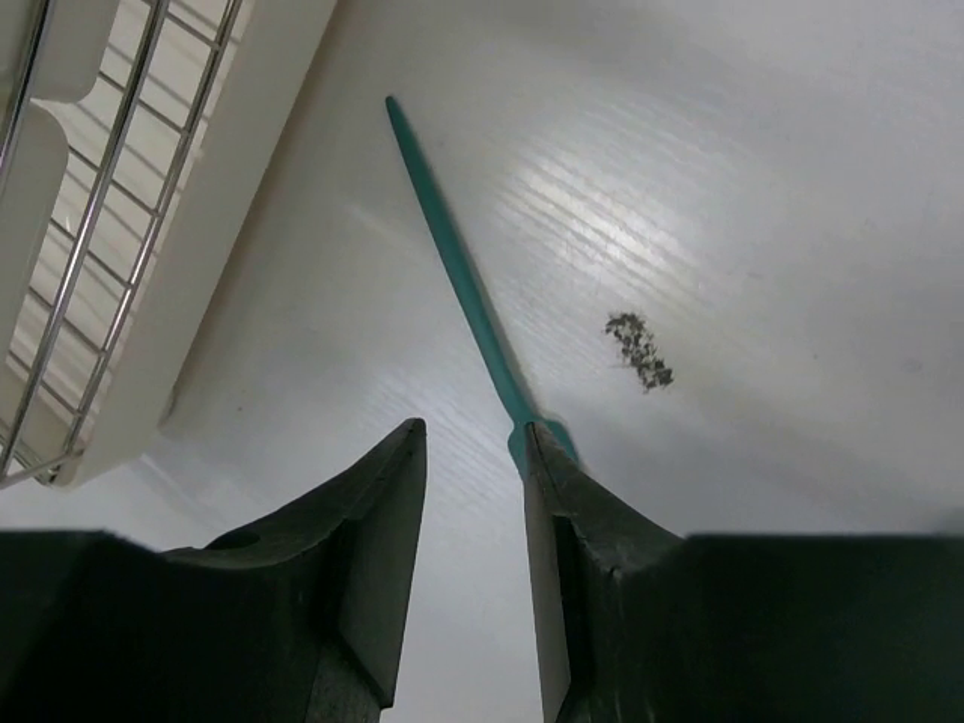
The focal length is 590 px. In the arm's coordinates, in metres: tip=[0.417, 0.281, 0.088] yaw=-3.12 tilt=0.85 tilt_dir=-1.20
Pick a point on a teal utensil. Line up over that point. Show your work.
Teal utensil: at (509, 387)
Going straight down, the gripper lands at: (551, 394)
Gap right in the image ~ -0.015 m
Gap up in the image ~ 0.001 m
Image right, in the arm's axes = (cos(yaw), sin(yaw)) = (cos(-3.12), sin(-3.12)) = (-1.000, -0.022)
Image up, in the arm's axes = (-sin(yaw), cos(yaw)) = (0.022, -1.000)
Move = gap right * image right + gap up * image up = -0.015 * (-1.000, -0.022) + 0.001 * (0.022, -1.000) = (0.015, -0.001) m
Target = tip + move = (0.417, 0.281) + (0.015, -0.001) = (0.432, 0.280) m
Length of the move = sqrt(0.015**2 + (-0.001)**2) = 0.015 m
Lined up to begin with (within 0.02 m)? 0.015 < 0.02, so yes
